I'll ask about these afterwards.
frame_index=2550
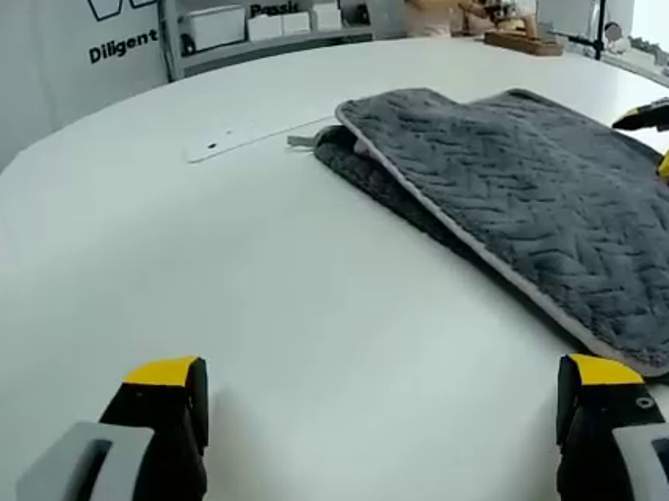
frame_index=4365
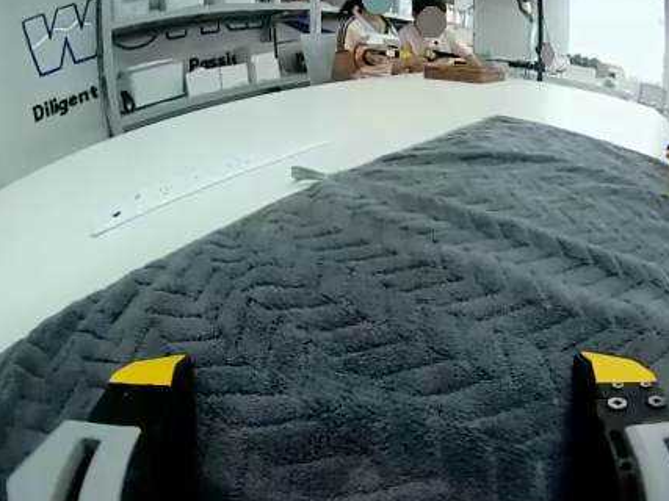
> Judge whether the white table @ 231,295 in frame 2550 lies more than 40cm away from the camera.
no
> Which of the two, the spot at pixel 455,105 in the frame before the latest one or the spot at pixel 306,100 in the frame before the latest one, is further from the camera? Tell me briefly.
The spot at pixel 306,100 in the frame before the latest one is more distant.
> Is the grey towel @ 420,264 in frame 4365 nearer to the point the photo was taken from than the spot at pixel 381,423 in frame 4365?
no
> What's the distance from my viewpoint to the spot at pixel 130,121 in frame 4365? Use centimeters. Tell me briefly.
Depth: 157.6cm.
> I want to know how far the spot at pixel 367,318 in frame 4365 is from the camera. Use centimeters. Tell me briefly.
I'd say 13.5cm.
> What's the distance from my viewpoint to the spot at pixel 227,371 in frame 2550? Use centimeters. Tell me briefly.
Depth: 14.4cm.
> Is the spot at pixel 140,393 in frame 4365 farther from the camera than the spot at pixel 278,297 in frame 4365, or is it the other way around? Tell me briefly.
The spot at pixel 278,297 in frame 4365 sits farther back.
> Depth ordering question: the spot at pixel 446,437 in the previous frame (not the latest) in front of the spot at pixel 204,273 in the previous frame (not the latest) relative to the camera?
yes
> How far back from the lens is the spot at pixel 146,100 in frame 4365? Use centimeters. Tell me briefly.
Depth: 171.2cm.
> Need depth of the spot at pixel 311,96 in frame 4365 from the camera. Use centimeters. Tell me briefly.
Roughly 79.4cm from the viewpoint.
